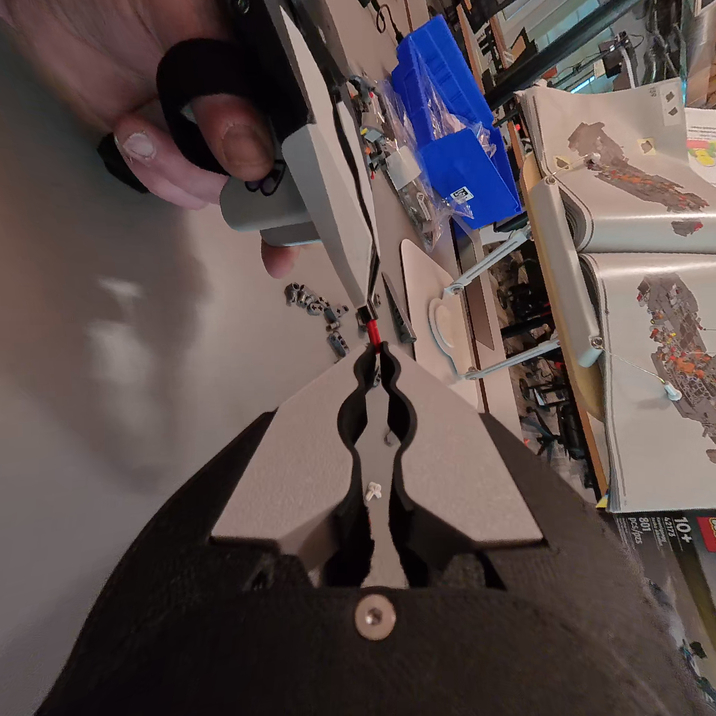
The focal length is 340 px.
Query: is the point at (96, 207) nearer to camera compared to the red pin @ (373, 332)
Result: No
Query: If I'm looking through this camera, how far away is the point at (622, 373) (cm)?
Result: 30.2 centimetres or so.
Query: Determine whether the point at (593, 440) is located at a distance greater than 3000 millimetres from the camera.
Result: No
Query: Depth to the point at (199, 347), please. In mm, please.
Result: Around 211 millimetres.
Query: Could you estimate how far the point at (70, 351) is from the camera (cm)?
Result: Maybe 16.4 centimetres.
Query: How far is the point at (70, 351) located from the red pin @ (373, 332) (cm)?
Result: Estimated: 13.7 centimetres.
